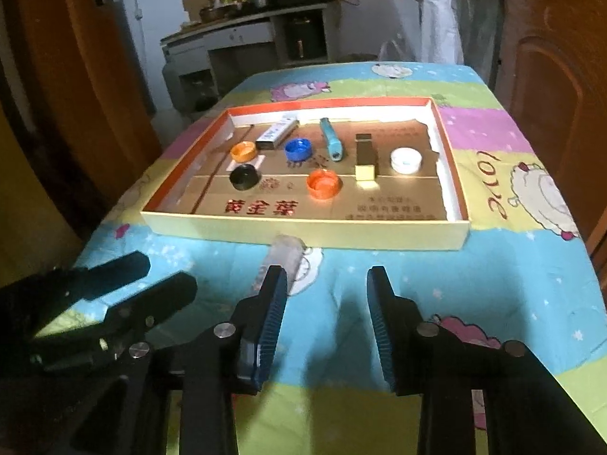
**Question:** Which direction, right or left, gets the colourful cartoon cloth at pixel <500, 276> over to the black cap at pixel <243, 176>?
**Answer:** Left.

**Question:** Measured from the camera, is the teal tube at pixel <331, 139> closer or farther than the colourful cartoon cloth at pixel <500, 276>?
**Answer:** Farther.

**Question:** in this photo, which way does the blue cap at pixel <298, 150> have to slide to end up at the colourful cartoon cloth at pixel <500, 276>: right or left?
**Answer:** Right.

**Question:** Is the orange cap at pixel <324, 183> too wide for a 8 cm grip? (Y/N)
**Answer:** N.

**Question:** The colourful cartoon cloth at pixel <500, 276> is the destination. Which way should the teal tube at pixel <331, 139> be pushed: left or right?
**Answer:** Right.

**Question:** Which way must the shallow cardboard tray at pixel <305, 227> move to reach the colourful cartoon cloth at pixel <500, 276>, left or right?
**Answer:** Right.

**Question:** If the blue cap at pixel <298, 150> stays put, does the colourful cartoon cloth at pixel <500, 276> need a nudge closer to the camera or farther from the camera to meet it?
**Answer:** Farther.

